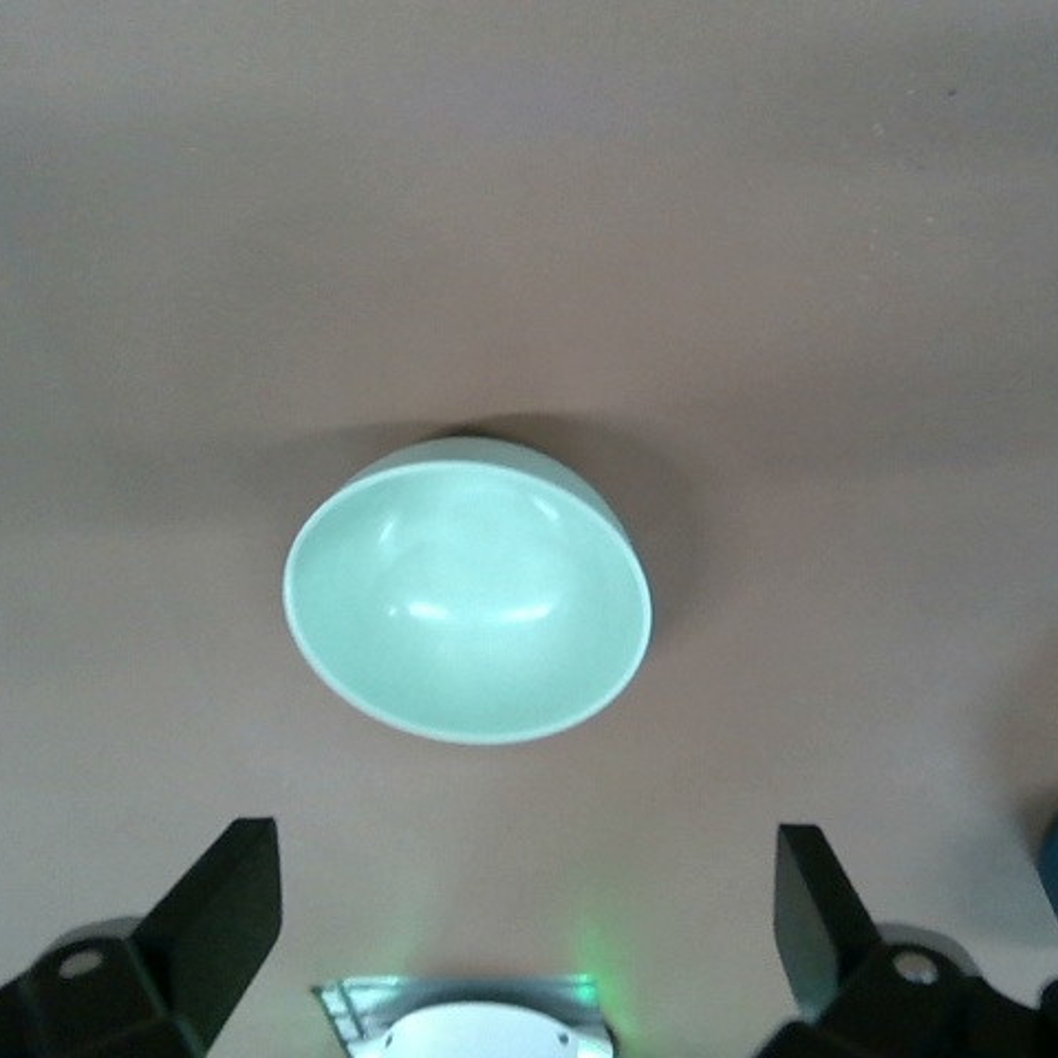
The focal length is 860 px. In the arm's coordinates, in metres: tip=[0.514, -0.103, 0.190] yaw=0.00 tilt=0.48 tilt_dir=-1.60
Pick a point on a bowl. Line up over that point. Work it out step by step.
Bowl: at (466, 594)
Where the gripper would land: (563, 401)
Error right in the image ≈ -0.044 m
Error up in the image ≈ -0.085 m
Image right, in the arm's axes = (cos(yaw), sin(yaw)) = (cos(0.00), sin(0.00)) = (1.000, 0.000)
Image up, in the arm's axes = (-sin(yaw), cos(yaw)) = (0.000, 1.000)
Move = error right * image right + error up * image up = -0.044 * (1.000, 0.000) + (-0.085) * (0.000, 1.000) = (-0.044, -0.085) m
Target = tip + move = (0.514, -0.103) + (-0.044, -0.085) = (0.470, -0.188) m
Length of the move = sqrt((-0.044)^2 + (-0.085)^2) = 0.096 m
Lined up before the move (within 0.02 m)? 0.096 >= 0.02, so no
